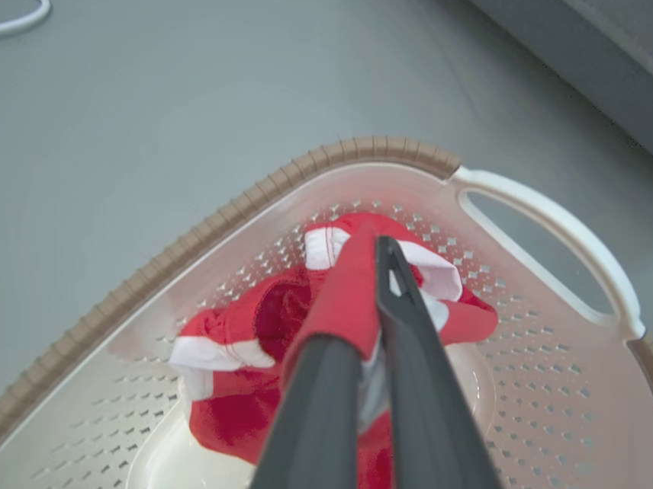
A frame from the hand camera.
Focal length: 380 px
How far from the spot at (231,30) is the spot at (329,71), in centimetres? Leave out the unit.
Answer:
11.1
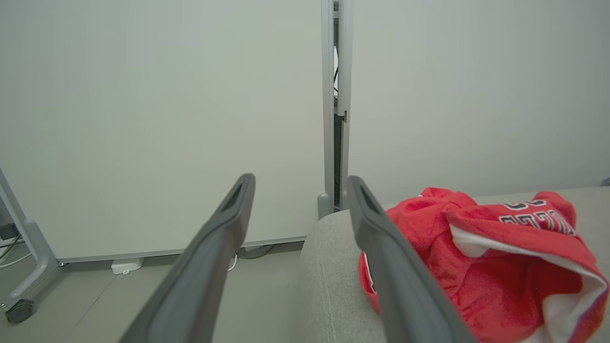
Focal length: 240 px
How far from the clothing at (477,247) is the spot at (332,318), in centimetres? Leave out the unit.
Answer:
18.2
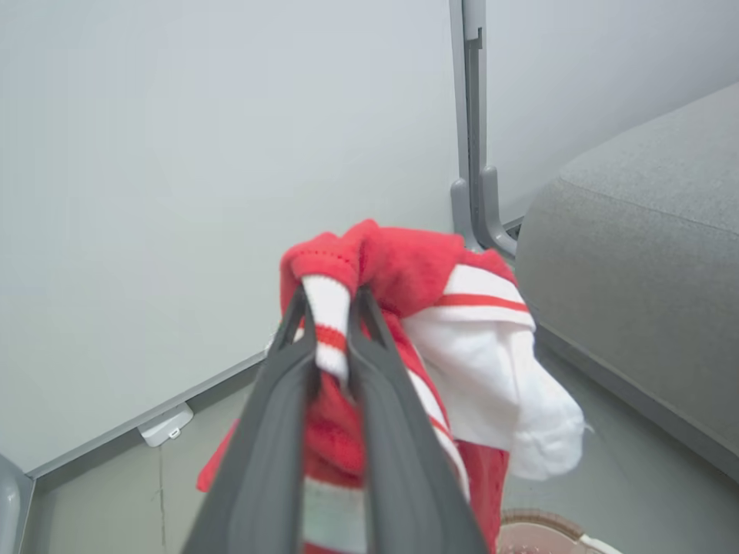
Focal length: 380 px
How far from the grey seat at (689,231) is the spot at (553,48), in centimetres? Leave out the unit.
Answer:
55.6
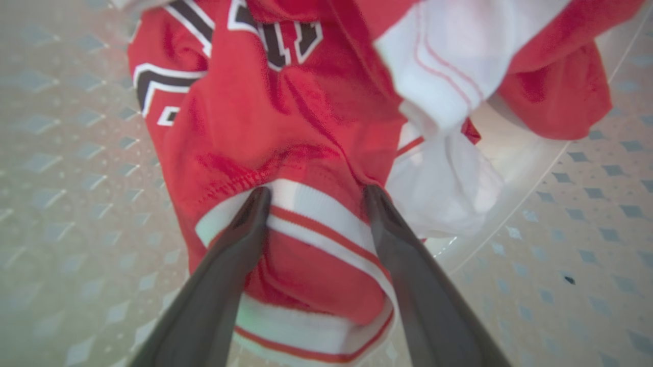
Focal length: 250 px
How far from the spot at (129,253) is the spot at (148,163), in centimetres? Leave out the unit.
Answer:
4.3
